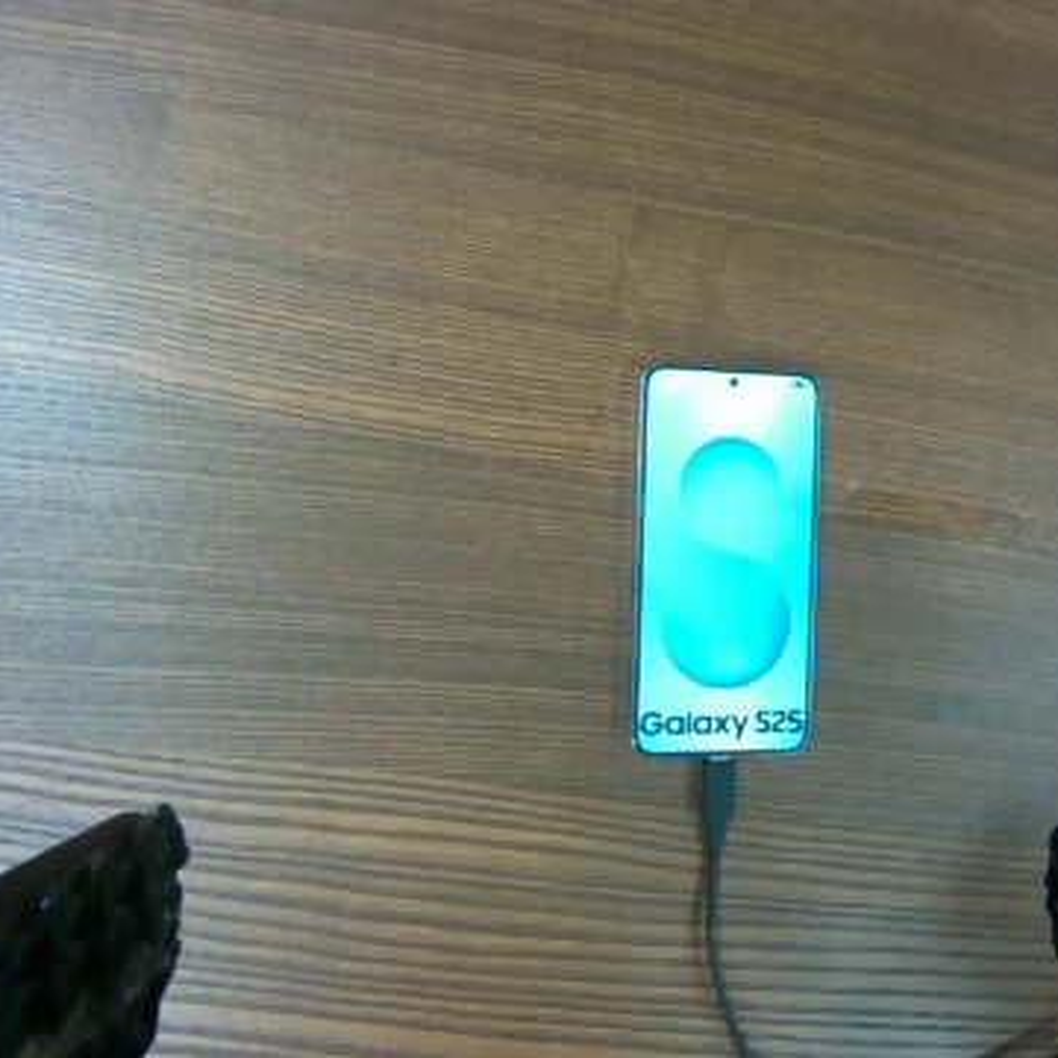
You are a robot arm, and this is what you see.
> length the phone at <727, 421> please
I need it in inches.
My estimate is 5.6 inches.
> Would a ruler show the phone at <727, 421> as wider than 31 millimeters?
yes
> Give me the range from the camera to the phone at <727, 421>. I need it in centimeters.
The phone at <727, 421> sits about 35.6 centimeters away.
